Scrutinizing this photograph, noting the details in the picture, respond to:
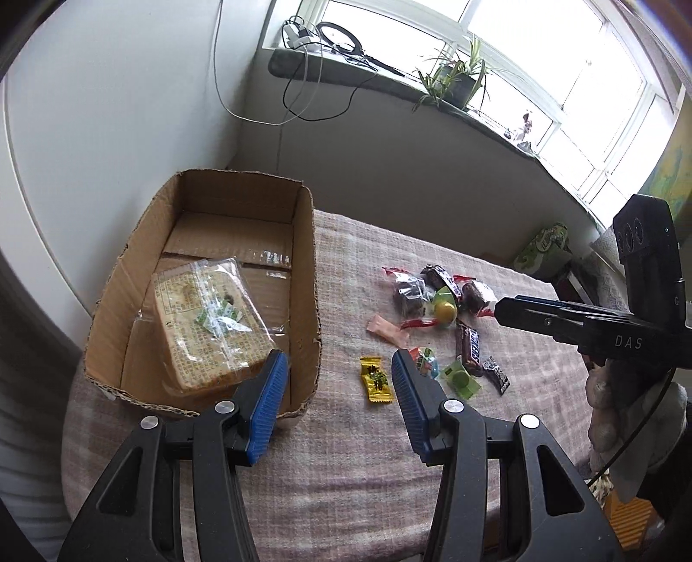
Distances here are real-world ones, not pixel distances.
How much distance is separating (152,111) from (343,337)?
34.4 cm

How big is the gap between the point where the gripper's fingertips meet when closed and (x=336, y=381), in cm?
11.5

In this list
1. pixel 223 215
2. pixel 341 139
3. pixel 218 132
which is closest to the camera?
pixel 223 215

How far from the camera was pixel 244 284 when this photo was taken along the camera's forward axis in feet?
0.737

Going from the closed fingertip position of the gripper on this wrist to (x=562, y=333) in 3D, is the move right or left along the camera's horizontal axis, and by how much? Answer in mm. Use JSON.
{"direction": "right", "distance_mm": 132}

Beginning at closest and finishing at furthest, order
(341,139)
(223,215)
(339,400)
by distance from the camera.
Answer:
1. (339,400)
2. (223,215)
3. (341,139)

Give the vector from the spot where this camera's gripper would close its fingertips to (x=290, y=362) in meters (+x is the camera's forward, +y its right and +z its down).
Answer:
(0.094, -0.044, 0.031)

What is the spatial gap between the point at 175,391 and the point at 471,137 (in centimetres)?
82.7

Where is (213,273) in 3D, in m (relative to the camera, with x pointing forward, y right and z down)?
(0.209, -0.110, -0.012)

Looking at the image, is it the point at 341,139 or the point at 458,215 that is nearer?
the point at 341,139

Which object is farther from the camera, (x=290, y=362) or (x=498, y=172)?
(x=498, y=172)

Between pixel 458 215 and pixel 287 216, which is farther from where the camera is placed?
pixel 458 215

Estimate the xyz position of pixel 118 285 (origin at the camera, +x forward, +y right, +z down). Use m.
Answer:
(0.164, -0.185, -0.001)

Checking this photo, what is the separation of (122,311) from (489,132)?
0.873 m

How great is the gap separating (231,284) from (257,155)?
582 mm

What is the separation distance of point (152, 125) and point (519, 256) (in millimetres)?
1213

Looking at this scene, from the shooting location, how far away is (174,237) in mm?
262

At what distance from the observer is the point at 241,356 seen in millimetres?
179

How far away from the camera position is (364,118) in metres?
0.579

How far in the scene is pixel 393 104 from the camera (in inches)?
21.54

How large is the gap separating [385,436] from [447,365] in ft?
0.394

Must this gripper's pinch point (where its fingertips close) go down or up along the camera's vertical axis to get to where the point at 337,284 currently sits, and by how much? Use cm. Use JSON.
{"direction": "up", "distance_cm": 3.8}

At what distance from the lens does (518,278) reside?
46.8 centimetres

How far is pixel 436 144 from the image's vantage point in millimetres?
627

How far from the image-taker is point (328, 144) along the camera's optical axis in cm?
63.4

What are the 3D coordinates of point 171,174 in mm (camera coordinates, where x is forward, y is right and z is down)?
(315, -255, -170)

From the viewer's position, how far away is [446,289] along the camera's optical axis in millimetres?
316
